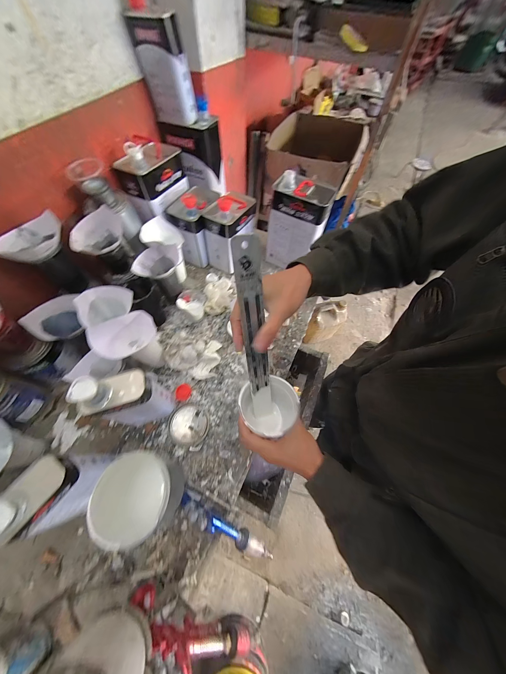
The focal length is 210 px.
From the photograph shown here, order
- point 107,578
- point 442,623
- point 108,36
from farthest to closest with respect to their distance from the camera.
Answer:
point 108,36, point 107,578, point 442,623

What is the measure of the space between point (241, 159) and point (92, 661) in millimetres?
1311

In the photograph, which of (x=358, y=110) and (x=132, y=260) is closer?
(x=132, y=260)

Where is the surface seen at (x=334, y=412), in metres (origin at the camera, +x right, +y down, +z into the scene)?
(0.187, 0.173, 0.491)

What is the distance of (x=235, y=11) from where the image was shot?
1.927 ft

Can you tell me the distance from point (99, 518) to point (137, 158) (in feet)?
2.47

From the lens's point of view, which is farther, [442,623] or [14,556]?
[14,556]

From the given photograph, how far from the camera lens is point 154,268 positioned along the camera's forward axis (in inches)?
23.72

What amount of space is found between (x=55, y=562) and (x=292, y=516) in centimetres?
108.9

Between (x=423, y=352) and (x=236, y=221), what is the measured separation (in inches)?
23.41

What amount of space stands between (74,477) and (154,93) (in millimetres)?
920

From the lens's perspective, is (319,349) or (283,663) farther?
(319,349)

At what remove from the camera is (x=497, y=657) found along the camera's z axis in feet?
0.63

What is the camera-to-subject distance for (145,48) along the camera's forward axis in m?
0.50

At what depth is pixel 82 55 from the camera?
17.72 inches

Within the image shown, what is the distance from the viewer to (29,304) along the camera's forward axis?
0.49 m

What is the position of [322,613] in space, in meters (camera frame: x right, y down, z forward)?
(0.318, 1.264, 0.974)

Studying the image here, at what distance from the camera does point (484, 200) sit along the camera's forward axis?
0.727 feet

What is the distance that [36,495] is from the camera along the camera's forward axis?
1.064ft

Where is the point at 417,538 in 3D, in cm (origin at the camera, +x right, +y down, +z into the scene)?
(19.3, 23.7, 25.0)

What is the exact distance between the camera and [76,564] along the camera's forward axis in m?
0.42

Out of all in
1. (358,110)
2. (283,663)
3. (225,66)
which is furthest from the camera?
(358,110)

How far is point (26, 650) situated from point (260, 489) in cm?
50.0
